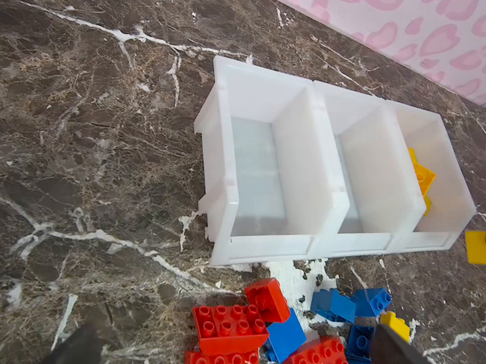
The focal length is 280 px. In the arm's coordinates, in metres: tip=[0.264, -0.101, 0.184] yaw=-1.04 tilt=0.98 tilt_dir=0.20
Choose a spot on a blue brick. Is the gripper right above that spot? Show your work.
Blue brick: pixel (372, 299)
Spot straight below the gripper: (143, 327)
Offset right in the picture: about 0.230 m
Offset up in the picture: about 0.023 m
Picture right, in the arm's axes = (cos(yaw), sin(yaw)) = (cos(-1.04), sin(-1.04)) = (0.506, -0.862)
Picture up, in the arm's axes = (-sin(yaw), cos(yaw)) = (0.862, 0.506)
Move = offset right * picture right + offset up * picture up = 0.230 * (0.506, -0.862) + 0.023 * (0.862, 0.506) = (0.136, -0.187) m
New position = tip + move = (0.264, -0.101) + (0.136, -0.187) = (0.400, -0.288) m
Length of the move = sqrt(0.136^2 + (-0.187)^2) = 0.231 m
Lined up (within 0.02 m)? 0.231 >= 0.02, so no
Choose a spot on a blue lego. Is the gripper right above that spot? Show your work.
Blue lego: pixel (288, 337)
Spot straight below the gripper: (143, 327)
Offset right in the picture: about 0.134 m
Offset up in the picture: about -0.010 m
Picture right, in the arm's axes = (cos(yaw), sin(yaw)) = (cos(-1.04), sin(-1.04)) = (0.506, -0.862)
Picture up, in the arm's axes = (-sin(yaw), cos(yaw)) = (0.862, 0.506)
Move = offset right * picture right + offset up * picture up = 0.134 * (0.506, -0.862) + (-0.010) * (0.862, 0.506) = (0.059, -0.121) m
New position = tip + move = (0.264, -0.101) + (0.059, -0.121) = (0.323, -0.222) m
Length of the move = sqrt(0.059^2 + (-0.121)^2) = 0.135 m
Lined up (within 0.02 m)? 0.135 >= 0.02, so no
